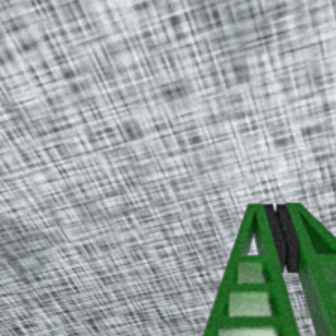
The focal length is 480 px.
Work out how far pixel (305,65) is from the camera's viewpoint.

12.2 centimetres

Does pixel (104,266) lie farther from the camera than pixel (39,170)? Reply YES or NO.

YES

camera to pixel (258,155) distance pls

14.0 centimetres

